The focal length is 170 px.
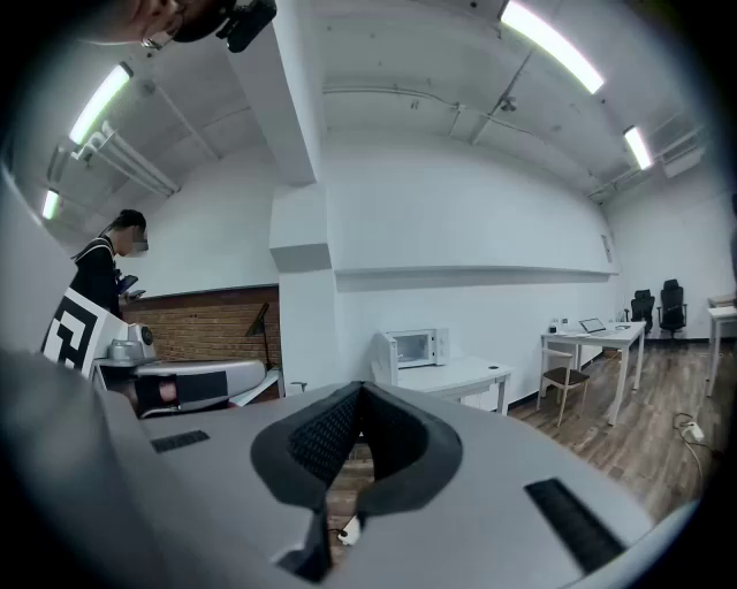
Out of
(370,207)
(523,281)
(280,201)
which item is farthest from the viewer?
(523,281)

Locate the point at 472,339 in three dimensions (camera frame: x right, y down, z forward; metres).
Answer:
(0.941, 0.400, 1.387)

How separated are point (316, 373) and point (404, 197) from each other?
1.542 m

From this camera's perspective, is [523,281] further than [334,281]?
Yes

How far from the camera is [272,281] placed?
4.085ft

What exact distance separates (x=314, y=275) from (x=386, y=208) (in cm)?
77.4

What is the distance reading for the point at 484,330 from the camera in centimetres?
140.1

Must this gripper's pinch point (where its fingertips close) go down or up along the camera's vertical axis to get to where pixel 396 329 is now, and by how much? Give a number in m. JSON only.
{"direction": "down", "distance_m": 0.226}

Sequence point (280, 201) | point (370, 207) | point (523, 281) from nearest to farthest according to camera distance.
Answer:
1. point (280, 201)
2. point (370, 207)
3. point (523, 281)

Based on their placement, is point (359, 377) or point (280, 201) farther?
point (359, 377)

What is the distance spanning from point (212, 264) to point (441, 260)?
194.6 cm

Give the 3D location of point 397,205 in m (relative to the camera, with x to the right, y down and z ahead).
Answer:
(0.252, -0.738, 1.322)

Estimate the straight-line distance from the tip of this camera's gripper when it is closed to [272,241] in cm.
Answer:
122.4

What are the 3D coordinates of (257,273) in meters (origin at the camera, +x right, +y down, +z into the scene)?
(-0.869, -0.174, 1.243)

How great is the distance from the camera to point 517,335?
1.410 meters

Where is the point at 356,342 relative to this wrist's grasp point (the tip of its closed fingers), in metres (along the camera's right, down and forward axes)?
(-0.078, 0.322, 1.244)

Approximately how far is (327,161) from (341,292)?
47.61 inches

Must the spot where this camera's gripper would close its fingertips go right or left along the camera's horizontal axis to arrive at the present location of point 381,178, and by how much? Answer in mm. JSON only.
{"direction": "right", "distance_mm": 134}

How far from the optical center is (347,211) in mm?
1293

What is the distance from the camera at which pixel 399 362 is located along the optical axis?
1.086 m

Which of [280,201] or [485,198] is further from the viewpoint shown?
[485,198]

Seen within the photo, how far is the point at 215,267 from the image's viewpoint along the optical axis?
1224 mm

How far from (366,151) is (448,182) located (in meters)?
0.828

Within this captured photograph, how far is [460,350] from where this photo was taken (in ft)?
4.500

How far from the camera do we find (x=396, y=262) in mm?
1269

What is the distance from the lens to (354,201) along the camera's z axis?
1304mm

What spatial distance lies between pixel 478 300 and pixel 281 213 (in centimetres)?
177.4
